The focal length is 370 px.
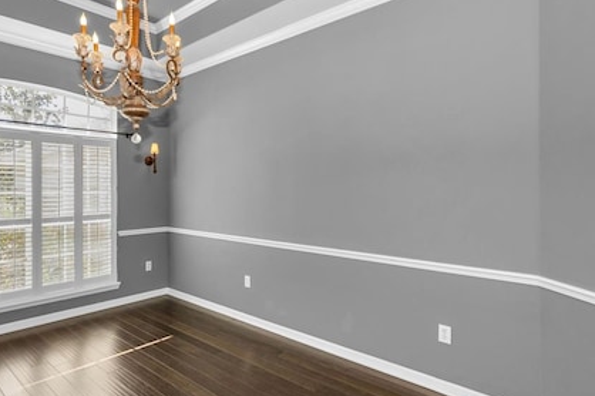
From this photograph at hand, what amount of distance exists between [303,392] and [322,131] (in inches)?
86.6

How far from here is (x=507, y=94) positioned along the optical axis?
107 inches

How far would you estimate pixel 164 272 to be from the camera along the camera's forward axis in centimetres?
492

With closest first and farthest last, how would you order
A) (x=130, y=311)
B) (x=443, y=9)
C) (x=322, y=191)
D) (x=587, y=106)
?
(x=587, y=106) < (x=443, y=9) < (x=322, y=191) < (x=130, y=311)

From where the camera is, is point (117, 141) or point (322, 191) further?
point (117, 141)

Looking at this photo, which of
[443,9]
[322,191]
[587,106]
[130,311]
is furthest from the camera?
[130,311]

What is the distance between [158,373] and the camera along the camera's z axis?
287 centimetres

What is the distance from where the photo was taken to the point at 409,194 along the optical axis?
3080 mm

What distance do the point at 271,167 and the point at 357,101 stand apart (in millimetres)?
1106

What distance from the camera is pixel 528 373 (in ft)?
8.51

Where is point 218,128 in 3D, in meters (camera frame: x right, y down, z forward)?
(-0.98, -0.83, 4.41)

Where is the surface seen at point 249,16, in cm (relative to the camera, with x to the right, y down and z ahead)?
(-48, -173, 357)

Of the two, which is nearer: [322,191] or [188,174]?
[322,191]

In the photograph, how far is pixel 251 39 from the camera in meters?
4.01

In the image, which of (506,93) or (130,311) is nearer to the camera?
(506,93)

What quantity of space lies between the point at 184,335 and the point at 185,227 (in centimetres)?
156

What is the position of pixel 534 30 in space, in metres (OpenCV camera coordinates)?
(1.45, -1.05, 2.62)

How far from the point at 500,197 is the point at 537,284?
582 mm

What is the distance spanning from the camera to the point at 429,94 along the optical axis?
299cm

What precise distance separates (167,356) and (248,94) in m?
2.79

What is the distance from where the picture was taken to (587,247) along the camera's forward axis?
2321mm

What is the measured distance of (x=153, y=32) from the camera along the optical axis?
13.6 ft

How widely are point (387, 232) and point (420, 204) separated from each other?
1.13 feet
